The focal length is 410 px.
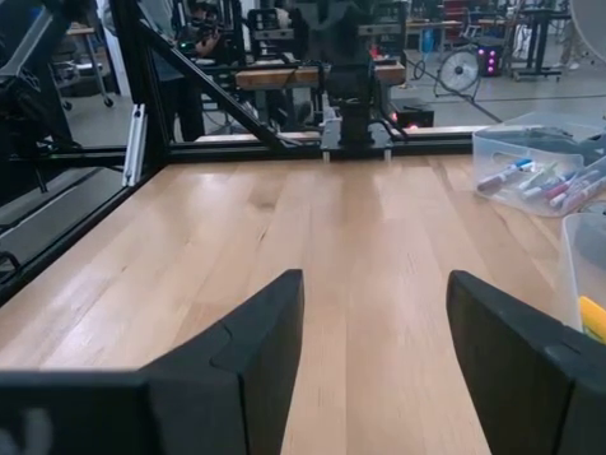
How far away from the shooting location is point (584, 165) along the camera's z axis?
21.90 inches

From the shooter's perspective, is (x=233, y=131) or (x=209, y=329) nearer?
(x=209, y=329)

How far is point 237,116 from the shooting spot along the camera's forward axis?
0.76m

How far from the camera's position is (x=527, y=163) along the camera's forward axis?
514 mm

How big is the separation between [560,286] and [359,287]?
0.18 metres

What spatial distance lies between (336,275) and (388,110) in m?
0.44

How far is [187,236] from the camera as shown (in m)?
0.53

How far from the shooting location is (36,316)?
402 mm

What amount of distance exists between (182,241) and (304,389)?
28.4cm

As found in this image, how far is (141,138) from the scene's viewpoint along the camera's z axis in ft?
2.36

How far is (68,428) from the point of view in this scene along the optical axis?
0.122ft

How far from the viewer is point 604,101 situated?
313.3cm

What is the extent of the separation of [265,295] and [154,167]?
75.1 cm

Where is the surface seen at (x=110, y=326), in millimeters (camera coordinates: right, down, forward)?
(-170, 88, 378)

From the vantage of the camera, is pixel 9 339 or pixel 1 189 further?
pixel 1 189

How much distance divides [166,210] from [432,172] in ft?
1.36

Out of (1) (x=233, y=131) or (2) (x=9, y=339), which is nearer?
(2) (x=9, y=339)

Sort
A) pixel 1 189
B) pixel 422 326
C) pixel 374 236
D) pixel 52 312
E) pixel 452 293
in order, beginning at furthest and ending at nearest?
pixel 1 189 > pixel 374 236 > pixel 52 312 > pixel 422 326 > pixel 452 293

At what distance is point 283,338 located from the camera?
0.08 metres

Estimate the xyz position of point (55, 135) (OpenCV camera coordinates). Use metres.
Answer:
(-0.495, -0.184, 0.865)

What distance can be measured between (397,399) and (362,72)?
1.729 ft

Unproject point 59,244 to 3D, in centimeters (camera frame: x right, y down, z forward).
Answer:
(-29.4, 2.0, 52.1)

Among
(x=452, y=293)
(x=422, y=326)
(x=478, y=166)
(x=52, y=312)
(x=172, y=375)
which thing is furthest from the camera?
(x=478, y=166)
